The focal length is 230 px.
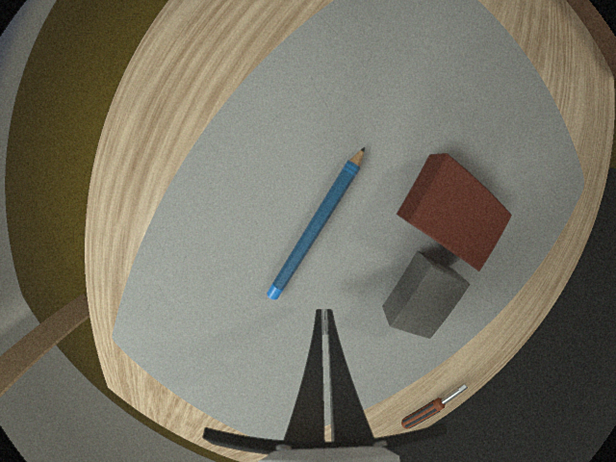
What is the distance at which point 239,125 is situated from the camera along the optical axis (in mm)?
131

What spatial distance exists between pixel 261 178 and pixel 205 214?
0.160 feet

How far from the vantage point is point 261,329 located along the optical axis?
17.3 cm

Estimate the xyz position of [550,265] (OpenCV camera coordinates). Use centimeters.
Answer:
(25.7, 3.6, 13.9)

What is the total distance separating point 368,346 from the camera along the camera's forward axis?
17.1cm

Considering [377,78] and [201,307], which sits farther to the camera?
[201,307]

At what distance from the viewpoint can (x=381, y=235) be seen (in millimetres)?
144

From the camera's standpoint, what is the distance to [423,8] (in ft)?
0.30

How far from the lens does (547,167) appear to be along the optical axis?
0.377 feet

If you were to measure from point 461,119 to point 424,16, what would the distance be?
0.09 meters

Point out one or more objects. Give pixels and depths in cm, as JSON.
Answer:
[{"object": "pencil", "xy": [316, 224], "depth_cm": 13.6}, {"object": "block", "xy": [423, 296], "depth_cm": 12.5}, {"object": "screwdriver", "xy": [430, 408], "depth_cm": 18.5}]

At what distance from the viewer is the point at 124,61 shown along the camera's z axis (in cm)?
71.7

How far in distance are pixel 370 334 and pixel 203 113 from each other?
0.21 meters

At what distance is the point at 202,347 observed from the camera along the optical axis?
18.8 centimetres

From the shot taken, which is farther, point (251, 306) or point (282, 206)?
point (251, 306)

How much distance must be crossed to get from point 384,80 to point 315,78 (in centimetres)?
4.4

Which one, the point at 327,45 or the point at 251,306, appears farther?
the point at 251,306

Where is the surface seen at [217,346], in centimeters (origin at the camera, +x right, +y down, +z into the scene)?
(-8.6, 10.9, 18.4)
